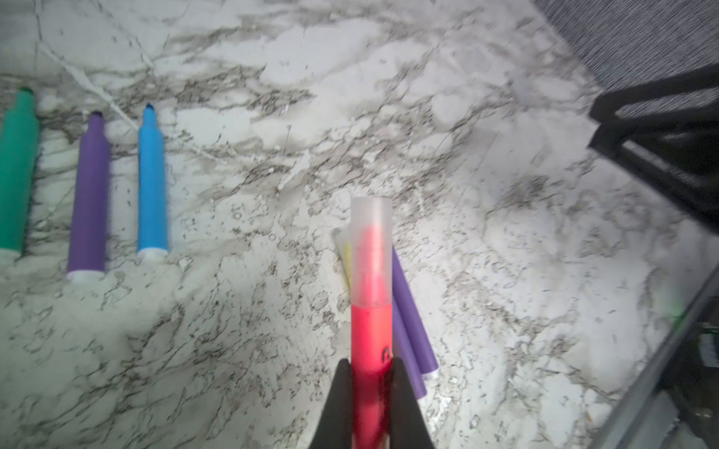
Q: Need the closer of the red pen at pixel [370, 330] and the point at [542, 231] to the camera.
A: the red pen at pixel [370, 330]
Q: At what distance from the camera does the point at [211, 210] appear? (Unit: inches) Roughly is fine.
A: around 7 inches
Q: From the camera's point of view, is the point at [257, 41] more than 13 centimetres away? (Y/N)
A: Y
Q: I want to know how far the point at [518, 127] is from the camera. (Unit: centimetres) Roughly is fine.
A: around 35 centimetres
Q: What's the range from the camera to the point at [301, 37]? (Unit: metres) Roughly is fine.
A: around 0.29 metres
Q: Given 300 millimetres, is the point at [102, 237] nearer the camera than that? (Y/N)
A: Y
